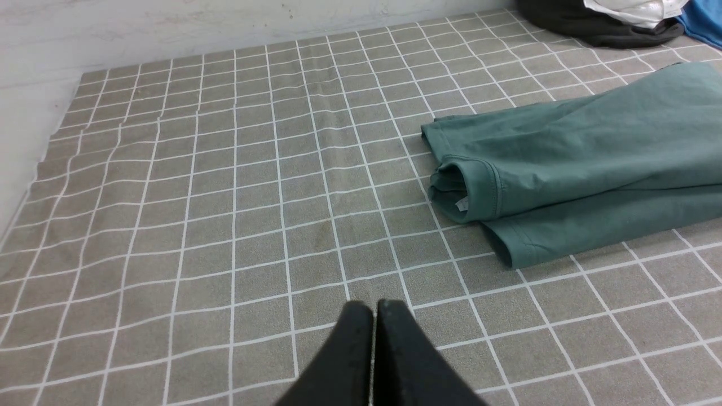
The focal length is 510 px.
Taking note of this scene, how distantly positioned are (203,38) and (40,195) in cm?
35.6

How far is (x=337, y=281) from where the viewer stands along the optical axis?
1.426 ft

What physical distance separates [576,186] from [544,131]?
83 mm

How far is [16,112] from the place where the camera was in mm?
728

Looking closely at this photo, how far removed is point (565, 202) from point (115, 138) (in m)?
0.528

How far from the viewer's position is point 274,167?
0.564m

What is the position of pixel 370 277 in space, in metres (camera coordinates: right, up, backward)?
(0.006, -0.057, -0.434)

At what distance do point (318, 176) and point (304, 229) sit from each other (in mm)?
82

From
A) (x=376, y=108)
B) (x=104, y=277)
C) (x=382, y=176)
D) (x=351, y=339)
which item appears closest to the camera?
(x=351, y=339)

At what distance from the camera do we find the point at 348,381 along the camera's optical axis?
8.0 cm

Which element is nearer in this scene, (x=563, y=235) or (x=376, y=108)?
(x=563, y=235)

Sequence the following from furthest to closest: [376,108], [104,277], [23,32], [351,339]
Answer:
[23,32] → [376,108] → [104,277] → [351,339]

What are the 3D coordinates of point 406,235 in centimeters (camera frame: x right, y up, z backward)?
(4.0, -2.4, -46.4)

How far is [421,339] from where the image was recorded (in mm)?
95

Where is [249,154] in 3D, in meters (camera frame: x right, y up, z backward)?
(-0.132, 0.063, -0.586)

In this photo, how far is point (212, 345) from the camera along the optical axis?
1.305 feet

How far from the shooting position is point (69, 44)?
2.520ft

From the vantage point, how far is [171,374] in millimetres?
383

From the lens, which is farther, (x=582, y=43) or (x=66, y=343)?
(x=582, y=43)

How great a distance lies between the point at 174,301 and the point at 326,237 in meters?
0.142

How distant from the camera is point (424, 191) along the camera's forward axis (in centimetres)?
51.0

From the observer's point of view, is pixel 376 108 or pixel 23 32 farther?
pixel 23 32

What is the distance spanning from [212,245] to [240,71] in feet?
1.164
